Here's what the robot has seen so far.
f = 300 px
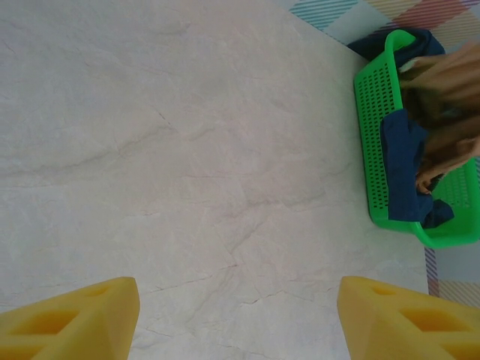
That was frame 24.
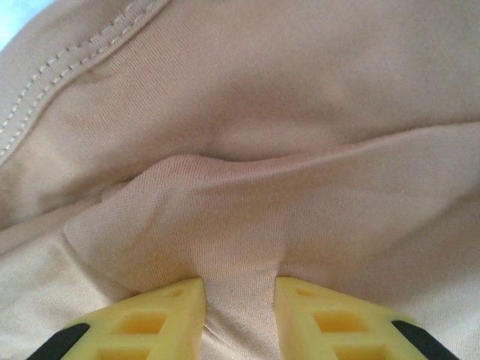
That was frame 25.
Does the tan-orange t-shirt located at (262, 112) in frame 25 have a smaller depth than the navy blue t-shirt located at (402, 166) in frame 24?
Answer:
yes
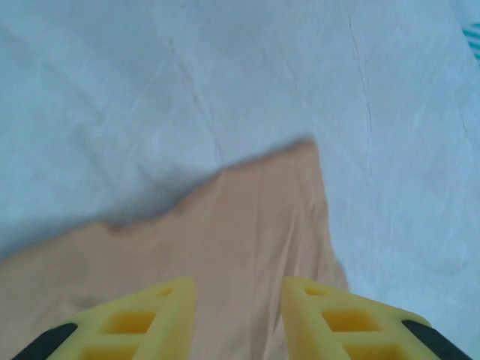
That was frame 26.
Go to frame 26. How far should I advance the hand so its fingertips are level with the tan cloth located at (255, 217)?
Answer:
3.2 in
